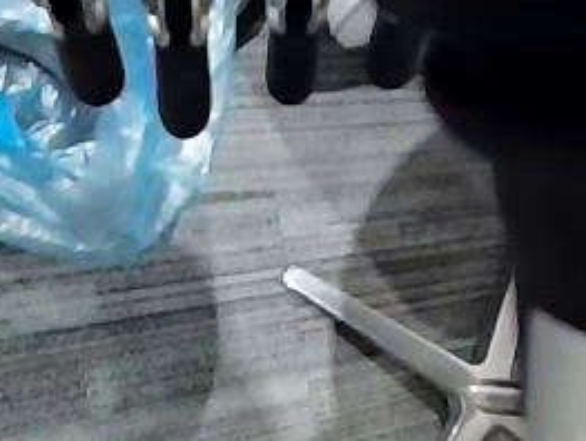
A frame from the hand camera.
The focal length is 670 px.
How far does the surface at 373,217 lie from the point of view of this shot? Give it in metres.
0.735 m

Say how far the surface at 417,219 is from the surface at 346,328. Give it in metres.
0.155 m

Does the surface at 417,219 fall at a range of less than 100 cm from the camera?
yes

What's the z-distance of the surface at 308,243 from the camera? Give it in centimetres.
69.4 cm

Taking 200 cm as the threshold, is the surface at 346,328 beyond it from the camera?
no

